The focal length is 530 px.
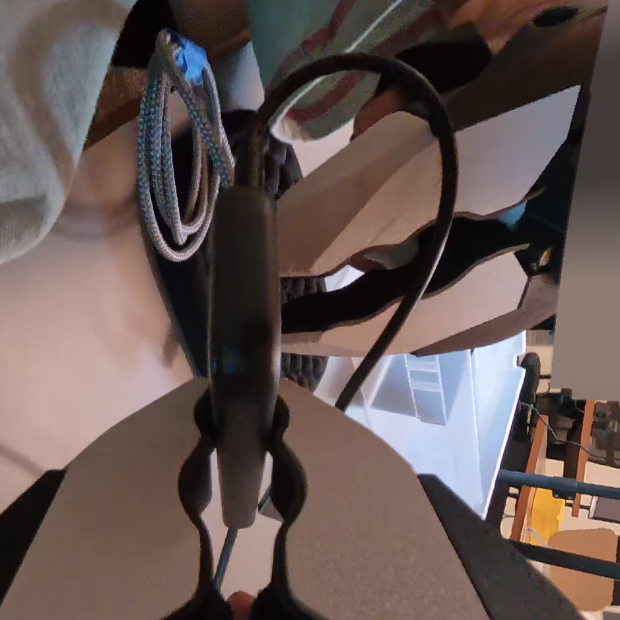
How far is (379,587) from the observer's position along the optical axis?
0.069 meters

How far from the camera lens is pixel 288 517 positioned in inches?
3.84

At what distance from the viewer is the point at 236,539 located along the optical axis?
293mm

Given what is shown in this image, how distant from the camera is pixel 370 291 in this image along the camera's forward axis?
0.529 ft

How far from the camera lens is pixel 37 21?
0.152 m

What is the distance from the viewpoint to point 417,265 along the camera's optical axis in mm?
165

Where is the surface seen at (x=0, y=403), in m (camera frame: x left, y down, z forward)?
(0.116, 0.035, 0.182)

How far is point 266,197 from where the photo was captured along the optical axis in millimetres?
96

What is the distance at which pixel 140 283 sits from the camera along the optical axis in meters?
0.248

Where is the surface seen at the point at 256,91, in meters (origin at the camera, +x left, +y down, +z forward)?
(0.033, -0.115, 0.326)

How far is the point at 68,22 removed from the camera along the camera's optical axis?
164mm
